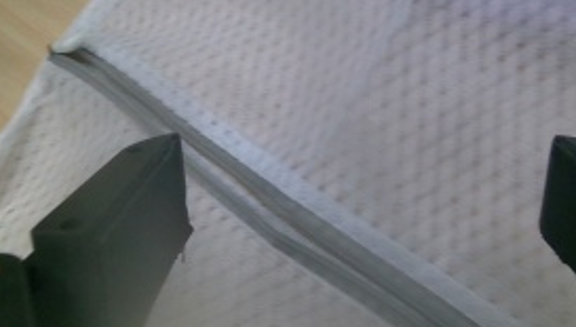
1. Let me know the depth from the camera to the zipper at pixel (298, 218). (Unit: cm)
16.1 cm
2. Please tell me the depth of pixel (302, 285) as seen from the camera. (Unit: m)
0.155 m
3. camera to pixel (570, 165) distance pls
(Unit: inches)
3.2 in
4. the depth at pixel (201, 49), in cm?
19.0 cm
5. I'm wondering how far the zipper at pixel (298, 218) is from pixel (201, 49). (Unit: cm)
8.2 cm
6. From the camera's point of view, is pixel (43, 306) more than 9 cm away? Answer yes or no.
no
